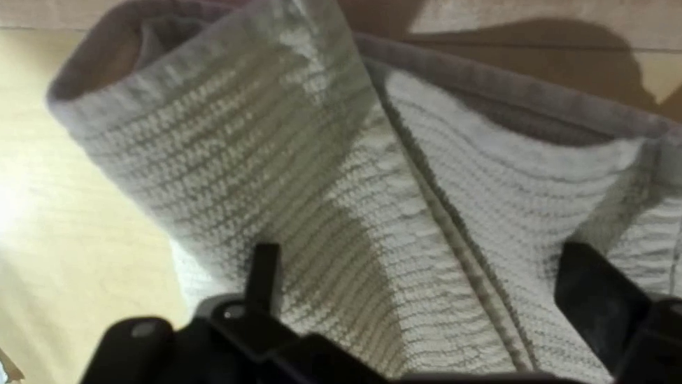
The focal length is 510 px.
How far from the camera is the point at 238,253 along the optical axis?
0.155m

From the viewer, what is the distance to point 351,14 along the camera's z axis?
0.168m

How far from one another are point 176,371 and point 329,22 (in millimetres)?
102

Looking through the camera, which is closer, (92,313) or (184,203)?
(184,203)

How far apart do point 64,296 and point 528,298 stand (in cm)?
26.7

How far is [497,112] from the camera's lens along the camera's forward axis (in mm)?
161

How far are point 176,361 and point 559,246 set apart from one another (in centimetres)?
12.1

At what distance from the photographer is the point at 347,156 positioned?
171 millimetres

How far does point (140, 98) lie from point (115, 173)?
0.022m

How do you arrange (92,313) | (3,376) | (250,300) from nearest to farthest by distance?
(250,300) < (92,313) < (3,376)

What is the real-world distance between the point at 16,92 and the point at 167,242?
0.097 m

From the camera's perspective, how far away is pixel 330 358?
0.301 feet

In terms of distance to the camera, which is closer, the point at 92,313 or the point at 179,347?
the point at 179,347

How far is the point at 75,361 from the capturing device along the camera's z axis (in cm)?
34.3

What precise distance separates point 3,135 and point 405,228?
208mm

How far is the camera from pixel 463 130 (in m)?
0.162

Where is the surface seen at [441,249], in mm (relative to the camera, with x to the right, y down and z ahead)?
(35, 21, 183)

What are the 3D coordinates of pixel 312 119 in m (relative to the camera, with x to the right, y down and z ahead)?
(-0.009, -0.023, 0.161)

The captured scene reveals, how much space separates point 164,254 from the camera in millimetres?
255

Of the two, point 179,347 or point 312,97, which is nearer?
point 179,347

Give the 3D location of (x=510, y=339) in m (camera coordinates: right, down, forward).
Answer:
(0.064, 0.056, 0.194)

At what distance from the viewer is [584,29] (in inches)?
5.81

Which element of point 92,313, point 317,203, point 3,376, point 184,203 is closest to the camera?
point 184,203
